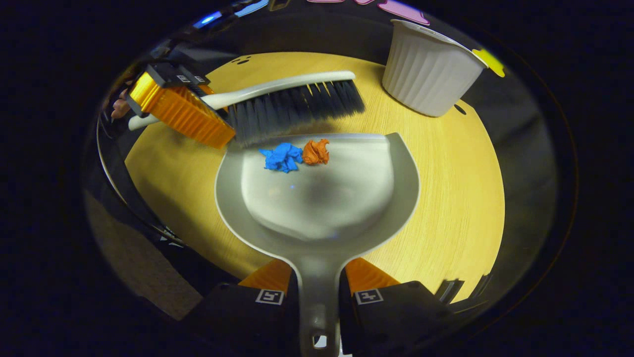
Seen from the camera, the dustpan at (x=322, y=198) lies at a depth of 6.9 inches.
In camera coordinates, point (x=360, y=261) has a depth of 4.5 inches.
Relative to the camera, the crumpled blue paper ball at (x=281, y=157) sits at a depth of 7.0 inches.
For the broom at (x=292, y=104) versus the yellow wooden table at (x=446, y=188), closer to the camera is the broom.
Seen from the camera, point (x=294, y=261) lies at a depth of 4.4 inches.
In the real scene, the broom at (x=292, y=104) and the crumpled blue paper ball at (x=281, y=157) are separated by 2.8 inches, point to point.
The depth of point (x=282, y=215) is 6.7 inches.
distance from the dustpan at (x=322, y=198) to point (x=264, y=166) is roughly 3.3 inches
